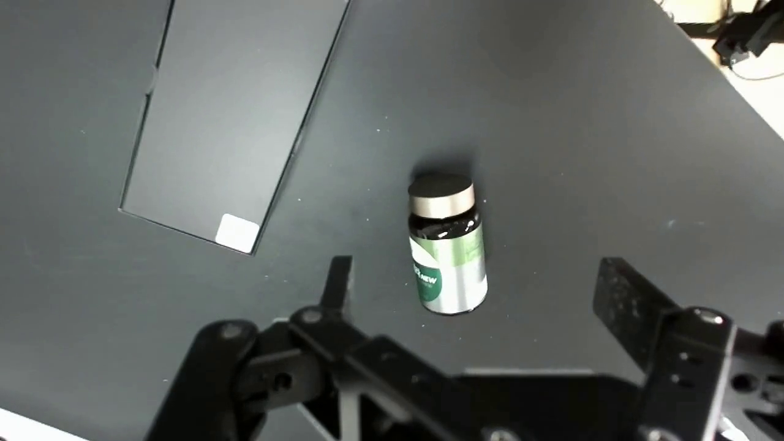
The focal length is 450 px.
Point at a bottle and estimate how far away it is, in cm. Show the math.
Location: (451, 264)
Edges: (441, 173), (452, 314)
Size in pixels = √((452 − 441)² + (314 − 173)²) = 141 px
Physical size ≈ 12.8 cm
Distance = focal length × physical size ÷ size in pixels = 450 × 12.8 ÷ 141 = 40.9 cm
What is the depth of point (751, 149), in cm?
42.8
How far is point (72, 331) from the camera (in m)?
0.453
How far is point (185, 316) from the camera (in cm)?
45.6
